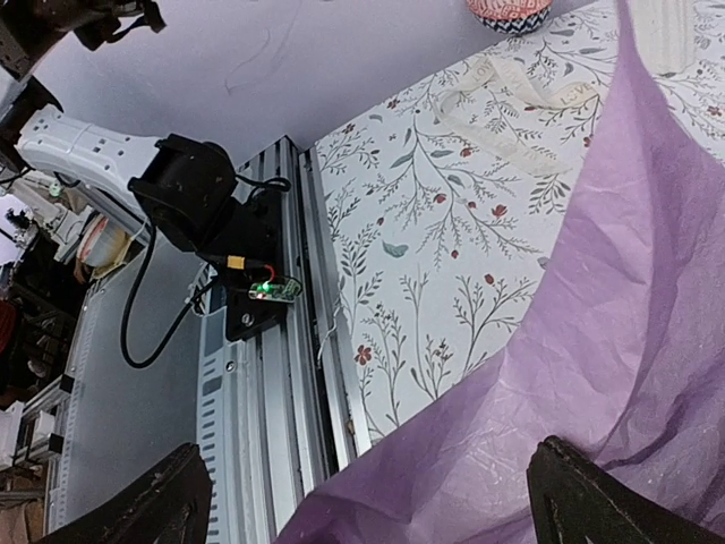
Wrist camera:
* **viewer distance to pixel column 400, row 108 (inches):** 16.8
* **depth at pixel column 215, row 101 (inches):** 18.9
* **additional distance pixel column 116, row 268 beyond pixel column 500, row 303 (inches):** 16.0
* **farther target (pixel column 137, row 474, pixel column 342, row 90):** pixel column 342, row 90
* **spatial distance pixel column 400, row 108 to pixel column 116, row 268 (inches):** 23.7
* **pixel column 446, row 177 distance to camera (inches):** 13.0
